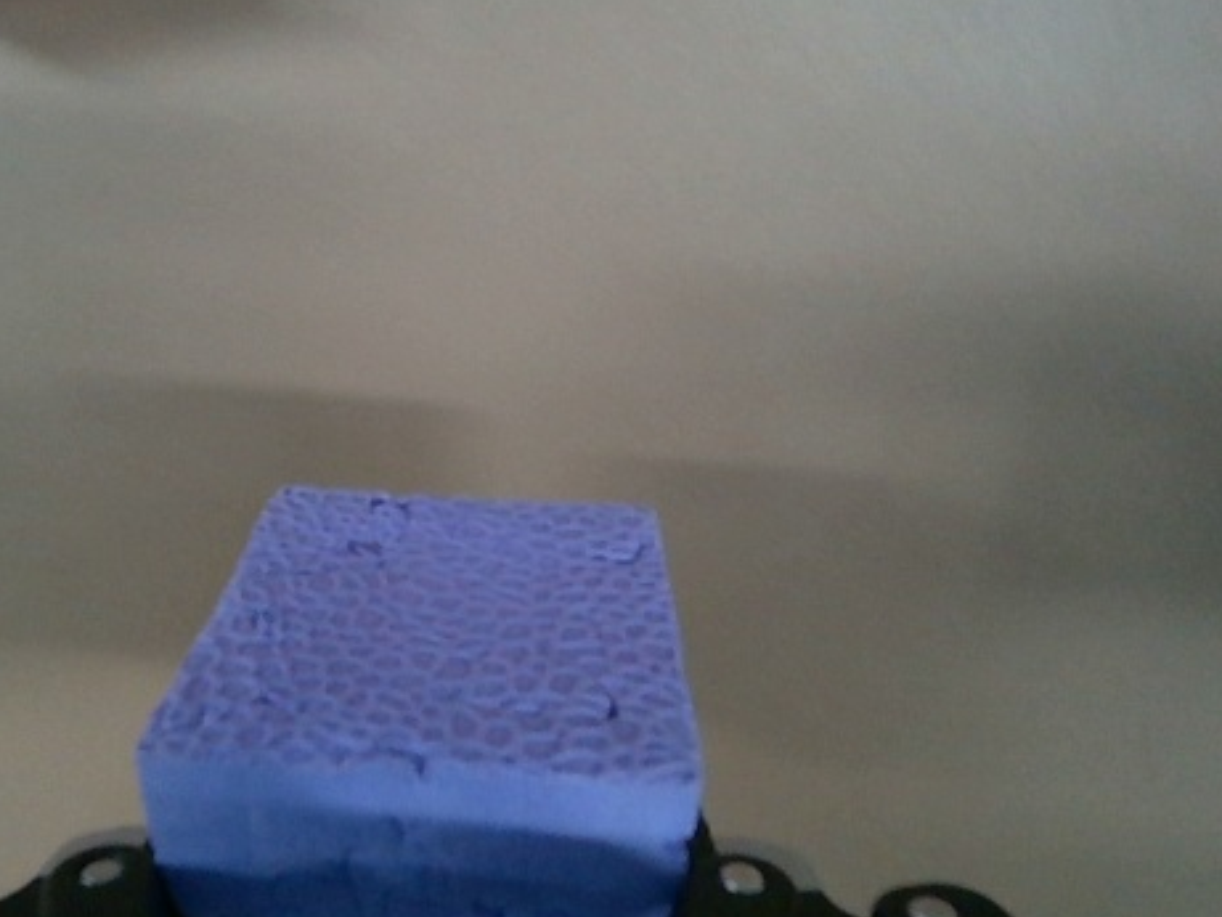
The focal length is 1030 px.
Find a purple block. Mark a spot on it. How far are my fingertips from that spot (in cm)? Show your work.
Where the fingertips would meet: at (450, 813), depth ≈ 16.4 cm
Purple block: at (420, 756), depth ≈ 11.8 cm
Ahead = object depth − fingertip depth = 11.8 − 16.4 = -4.6 cm
Right of the fingertips ≈ -0.1 cm
Down from the fingertips ≈ -2.4 cm
Straight-line distance = √(ahead² + right² + down²) = √((-4.6)² + (-0.1)² + (-2.4)²) = 5.2 cm
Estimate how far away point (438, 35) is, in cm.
21.4
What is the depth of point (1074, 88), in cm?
21.6
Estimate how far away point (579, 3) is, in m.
0.21
